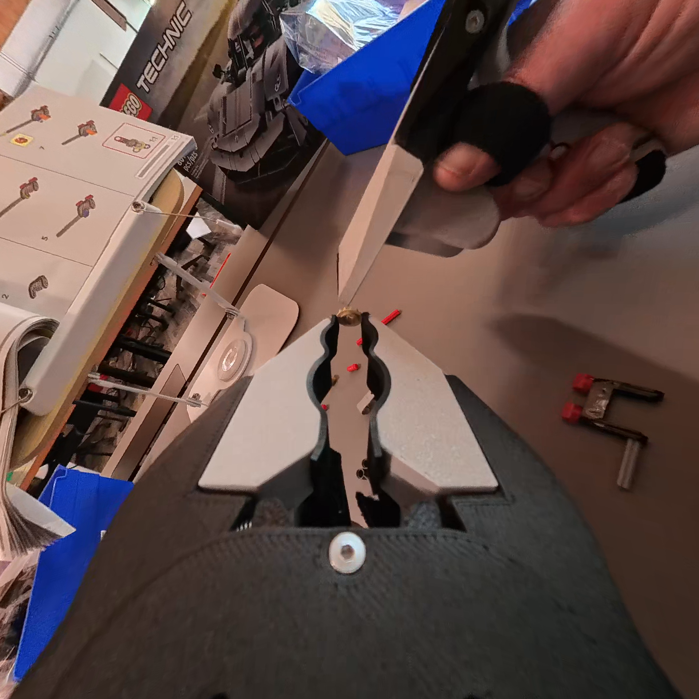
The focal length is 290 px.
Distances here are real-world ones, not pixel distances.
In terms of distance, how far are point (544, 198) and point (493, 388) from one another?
104mm

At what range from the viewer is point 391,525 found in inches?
7.35

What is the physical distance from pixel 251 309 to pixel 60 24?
22.722 ft

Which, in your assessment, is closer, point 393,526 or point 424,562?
point 424,562

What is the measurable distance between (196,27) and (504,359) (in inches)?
22.67

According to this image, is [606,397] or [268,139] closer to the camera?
[606,397]

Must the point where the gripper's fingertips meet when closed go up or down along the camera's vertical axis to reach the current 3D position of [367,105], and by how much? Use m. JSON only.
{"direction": "up", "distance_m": 0.263}

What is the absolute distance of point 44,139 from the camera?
309mm

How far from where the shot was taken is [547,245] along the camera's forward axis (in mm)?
193

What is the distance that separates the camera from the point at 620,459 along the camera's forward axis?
0.436ft

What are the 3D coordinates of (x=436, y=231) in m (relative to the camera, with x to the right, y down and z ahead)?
(0.038, -0.051, 0.127)

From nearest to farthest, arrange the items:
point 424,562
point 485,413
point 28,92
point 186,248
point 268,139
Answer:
point 424,562 → point 485,413 → point 28,92 → point 268,139 → point 186,248

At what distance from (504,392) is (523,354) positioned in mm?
26

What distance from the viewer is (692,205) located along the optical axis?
0.15 meters

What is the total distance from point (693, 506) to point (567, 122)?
0.17 meters

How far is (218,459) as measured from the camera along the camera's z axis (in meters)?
0.07

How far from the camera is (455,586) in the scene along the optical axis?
0.04 metres

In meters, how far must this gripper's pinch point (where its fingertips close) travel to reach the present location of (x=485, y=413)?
0.09

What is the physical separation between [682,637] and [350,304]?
0.894 feet

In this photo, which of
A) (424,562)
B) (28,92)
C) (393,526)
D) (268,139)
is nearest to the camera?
(424,562)

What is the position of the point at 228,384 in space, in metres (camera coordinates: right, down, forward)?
(-0.159, 0.046, 0.386)

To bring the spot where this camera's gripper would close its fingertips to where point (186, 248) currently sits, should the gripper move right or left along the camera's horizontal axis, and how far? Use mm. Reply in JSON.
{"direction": "left", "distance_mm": 2527}

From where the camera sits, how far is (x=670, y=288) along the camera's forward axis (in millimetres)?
145

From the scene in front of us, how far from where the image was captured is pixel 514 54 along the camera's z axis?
0.11 metres

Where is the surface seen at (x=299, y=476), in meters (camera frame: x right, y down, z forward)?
(-0.012, 0.029, 0.068)

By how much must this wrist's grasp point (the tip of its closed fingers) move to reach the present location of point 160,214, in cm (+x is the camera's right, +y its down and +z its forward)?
(-19.3, -12.2, 14.8)

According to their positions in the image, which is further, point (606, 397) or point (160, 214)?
point (160, 214)
